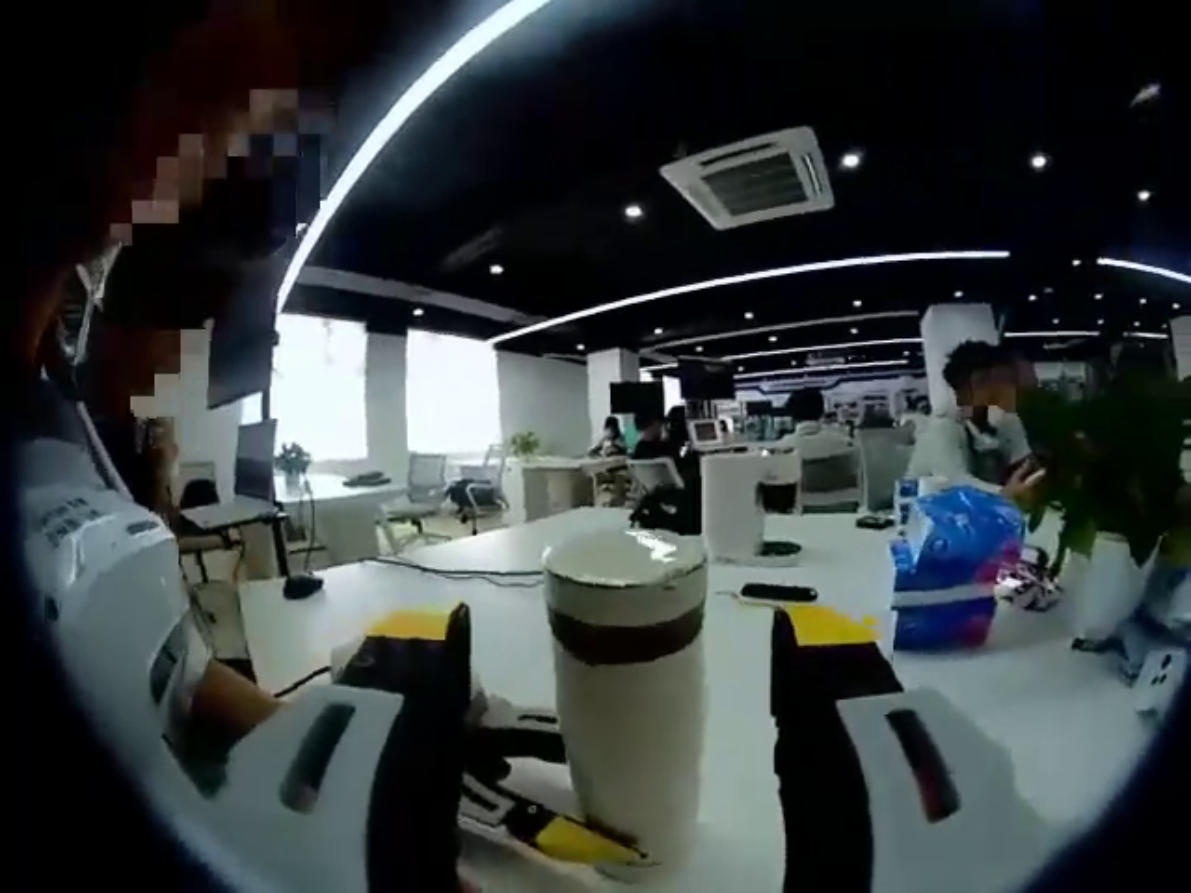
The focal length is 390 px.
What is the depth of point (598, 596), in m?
0.11
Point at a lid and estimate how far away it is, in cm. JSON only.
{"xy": [622, 559], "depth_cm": 13.2}
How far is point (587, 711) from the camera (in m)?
0.12
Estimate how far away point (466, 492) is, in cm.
294.7
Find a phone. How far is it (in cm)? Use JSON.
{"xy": [771, 594], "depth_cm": 53.0}
